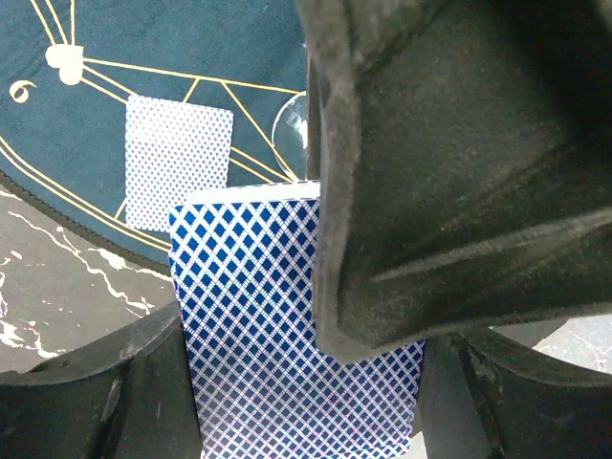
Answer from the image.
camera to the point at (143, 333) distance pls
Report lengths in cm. 9.2cm
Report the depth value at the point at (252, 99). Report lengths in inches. 10.2in
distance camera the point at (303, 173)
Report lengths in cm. 27.6cm
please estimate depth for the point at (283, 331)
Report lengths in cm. 10.4cm
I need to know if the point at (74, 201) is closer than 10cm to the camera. No
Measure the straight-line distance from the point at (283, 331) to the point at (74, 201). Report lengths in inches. 9.0in
